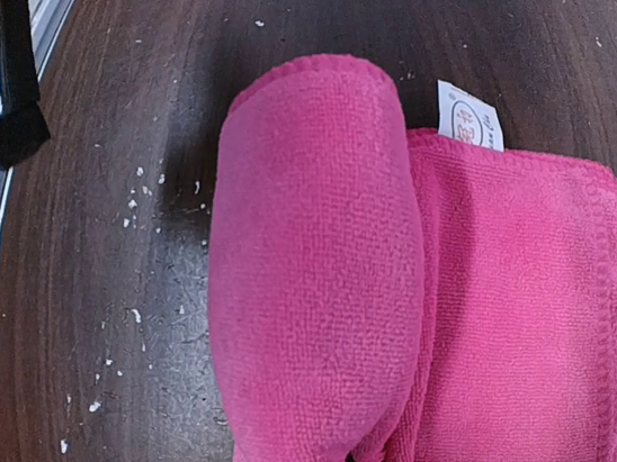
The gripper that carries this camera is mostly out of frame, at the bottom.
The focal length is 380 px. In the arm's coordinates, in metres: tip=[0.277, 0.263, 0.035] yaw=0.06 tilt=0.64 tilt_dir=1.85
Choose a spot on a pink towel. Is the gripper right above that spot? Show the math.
Pink towel: pixel (435, 315)
Spot straight below the gripper: (305, 460)
Gap right in the image ≈ 0.038 m
Gap up in the image ≈ 0.039 m
Image right, in the arm's axes = (cos(yaw), sin(yaw)) = (cos(0.06), sin(0.06)) = (0.998, 0.060)
Image up, in the arm's axes = (-sin(yaw), cos(yaw)) = (-0.060, 0.998)
Move = gap right × image right + gap up × image up = 0.038 × (0.998, 0.060) + 0.039 × (-0.060, 0.998) = (0.036, 0.041) m
New position = tip + move = (0.277, 0.263) + (0.036, 0.041) = (0.313, 0.304) m
Length of the move = √(0.036² + 0.041²) = 0.055 m
Lined up (within 0.02 m)? 0.055 ≥ 0.02, so no
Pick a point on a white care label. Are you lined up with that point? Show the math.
White care label: pixel (467, 120)
Spot straight below the gripper: (305, 460)
Gap right in the image ≈ 0.058 m
Gap up in the image ≈ 0.105 m
Image right, in the arm's axes = (cos(yaw), sin(yaw)) = (cos(0.06), sin(0.06)) = (0.998, 0.060)
Image up, in the arm's axes = (-sin(yaw), cos(yaw)) = (-0.060, 0.998)
Move = gap right × image right + gap up × image up = 0.058 × (0.998, 0.060) + 0.105 × (-0.060, 0.998) = (0.052, 0.108) m
New position = tip + move = (0.277, 0.263) + (0.052, 0.108) = (0.329, 0.371) m
Length of the move = √(0.052² + 0.108²) = 0.120 m
Lined up (within 0.02 m)? 0.120 ≥ 0.02, so no
